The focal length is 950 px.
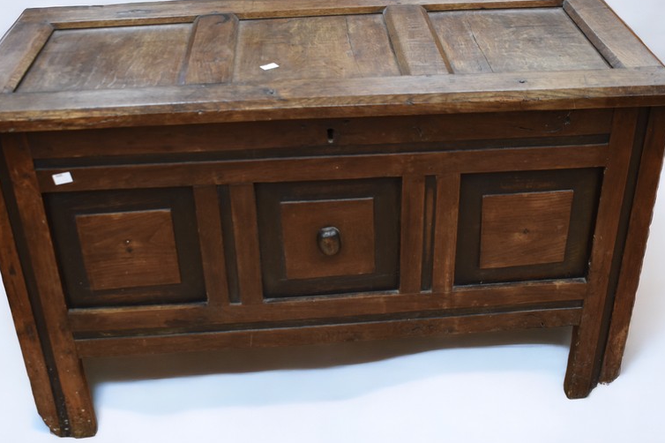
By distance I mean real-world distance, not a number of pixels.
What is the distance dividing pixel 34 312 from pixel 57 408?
28 cm

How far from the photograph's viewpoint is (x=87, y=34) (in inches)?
95.8

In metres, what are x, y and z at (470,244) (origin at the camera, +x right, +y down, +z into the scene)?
(0.32, 0.05, 2.23)

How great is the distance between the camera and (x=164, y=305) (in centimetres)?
224

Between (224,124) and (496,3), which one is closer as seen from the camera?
(224,124)

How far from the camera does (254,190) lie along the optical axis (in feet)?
6.94

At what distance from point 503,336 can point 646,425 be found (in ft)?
1.53

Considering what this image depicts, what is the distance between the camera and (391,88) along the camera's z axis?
6.66ft

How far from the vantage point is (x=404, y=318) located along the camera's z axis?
2.31 meters

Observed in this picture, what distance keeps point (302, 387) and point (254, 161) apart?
2.34 feet

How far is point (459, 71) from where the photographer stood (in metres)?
2.15

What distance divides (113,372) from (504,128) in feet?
4.05

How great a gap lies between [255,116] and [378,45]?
47 cm

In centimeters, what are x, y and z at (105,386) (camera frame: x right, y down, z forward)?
(-60, 43, 251)

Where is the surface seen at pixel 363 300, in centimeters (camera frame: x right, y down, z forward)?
(7, 19, 227)

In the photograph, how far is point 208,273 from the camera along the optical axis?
7.23 feet

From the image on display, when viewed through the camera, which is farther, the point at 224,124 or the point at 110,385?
the point at 110,385

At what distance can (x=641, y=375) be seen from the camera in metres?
2.49

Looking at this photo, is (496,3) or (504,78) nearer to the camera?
(504,78)

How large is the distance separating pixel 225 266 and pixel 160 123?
39cm

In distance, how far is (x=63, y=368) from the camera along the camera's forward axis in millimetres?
2278
